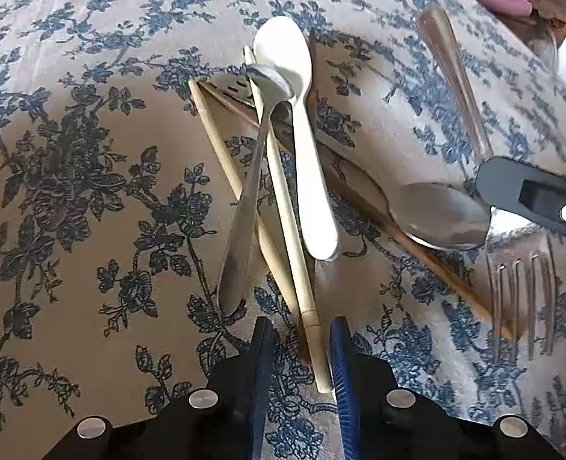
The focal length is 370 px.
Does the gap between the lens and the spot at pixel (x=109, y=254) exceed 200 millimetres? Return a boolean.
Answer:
False
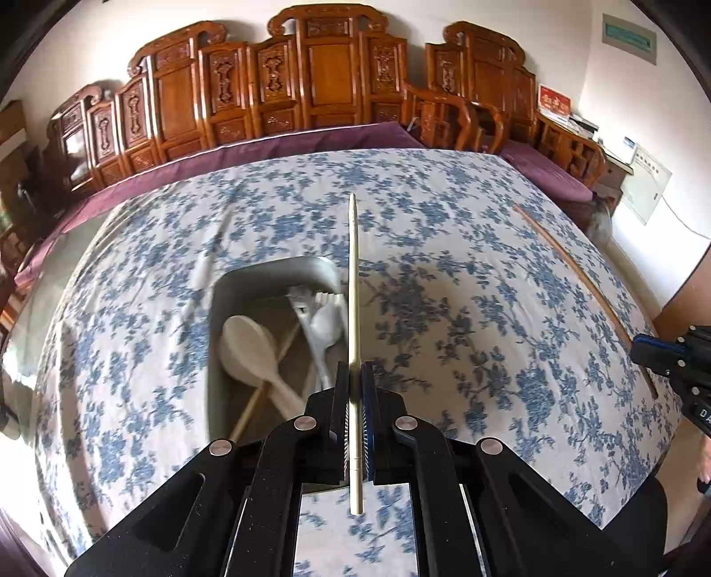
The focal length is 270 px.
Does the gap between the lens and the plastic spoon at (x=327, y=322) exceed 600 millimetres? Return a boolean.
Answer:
False
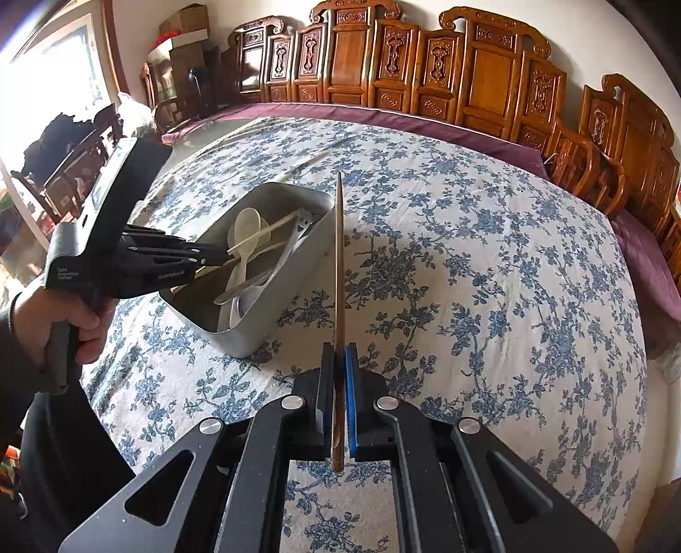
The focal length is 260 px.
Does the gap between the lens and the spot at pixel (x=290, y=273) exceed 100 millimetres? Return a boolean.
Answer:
True
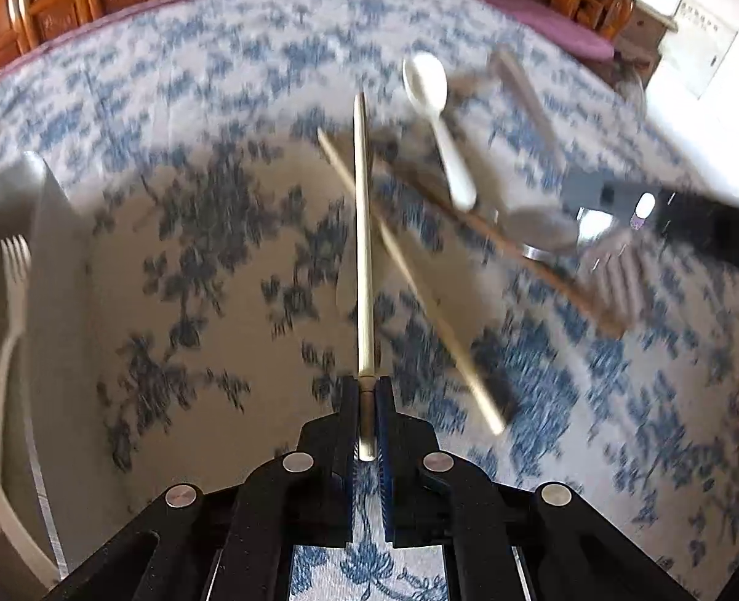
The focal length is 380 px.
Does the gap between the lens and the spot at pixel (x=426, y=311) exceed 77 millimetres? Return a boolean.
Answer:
True
